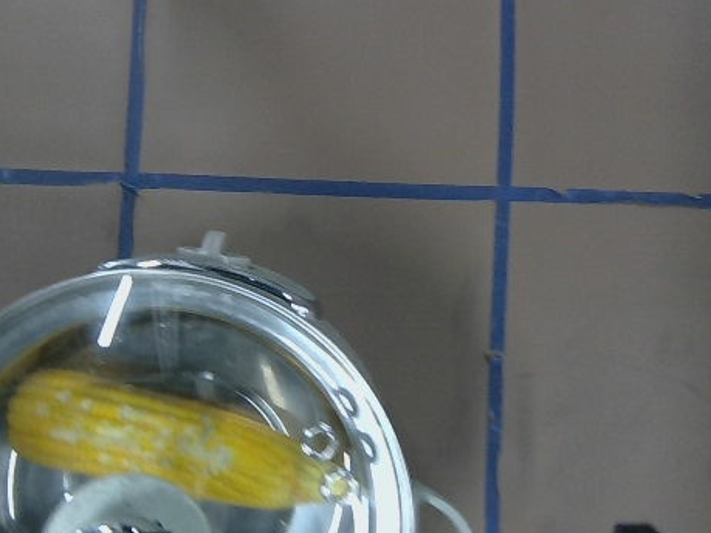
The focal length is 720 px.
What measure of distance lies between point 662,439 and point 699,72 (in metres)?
0.244

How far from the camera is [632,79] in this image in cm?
48.4

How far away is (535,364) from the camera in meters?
0.471

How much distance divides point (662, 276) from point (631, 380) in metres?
0.071

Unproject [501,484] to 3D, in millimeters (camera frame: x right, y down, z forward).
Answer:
(94, 141, 465)

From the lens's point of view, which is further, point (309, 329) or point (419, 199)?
point (419, 199)

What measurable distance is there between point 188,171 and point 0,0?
0.162 metres

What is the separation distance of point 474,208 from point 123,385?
244 mm

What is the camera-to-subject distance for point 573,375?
1.548 ft

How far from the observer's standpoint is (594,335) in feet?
1.555

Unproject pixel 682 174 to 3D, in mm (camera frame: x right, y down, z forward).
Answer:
(216, -61, 483)

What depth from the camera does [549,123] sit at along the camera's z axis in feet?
1.571

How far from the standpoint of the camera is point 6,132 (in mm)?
456

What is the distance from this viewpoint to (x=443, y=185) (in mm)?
473

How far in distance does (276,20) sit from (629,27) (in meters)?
0.233

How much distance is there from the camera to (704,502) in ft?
1.552

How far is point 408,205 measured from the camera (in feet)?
1.544

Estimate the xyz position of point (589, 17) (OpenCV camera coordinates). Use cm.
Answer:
(15.4, -16.4, 48.4)

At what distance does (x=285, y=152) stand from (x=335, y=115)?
0.132ft

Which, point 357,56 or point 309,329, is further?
point 357,56
